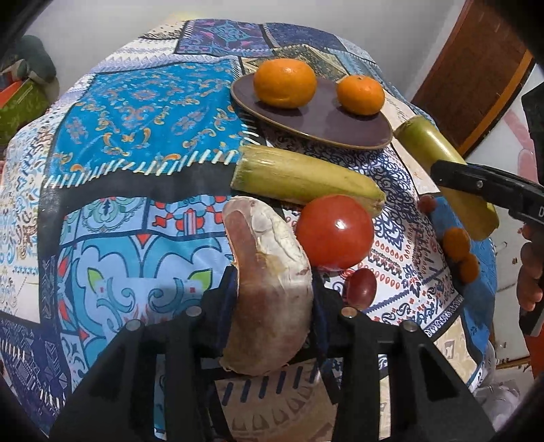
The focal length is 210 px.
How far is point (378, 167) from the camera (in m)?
0.193
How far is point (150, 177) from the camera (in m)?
0.141
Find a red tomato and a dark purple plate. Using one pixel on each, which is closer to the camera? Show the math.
Red tomato: at (335, 229), depth ≈ 10.8 cm
Dark purple plate: at (322, 120), depth ≈ 21.2 cm
Comparison: 10.8 < 21.2
Answer: red tomato
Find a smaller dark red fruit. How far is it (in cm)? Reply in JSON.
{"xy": [361, 286], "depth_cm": 11.8}
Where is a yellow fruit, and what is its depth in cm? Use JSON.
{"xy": [286, 83], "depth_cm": 17.0}
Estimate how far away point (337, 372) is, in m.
0.096
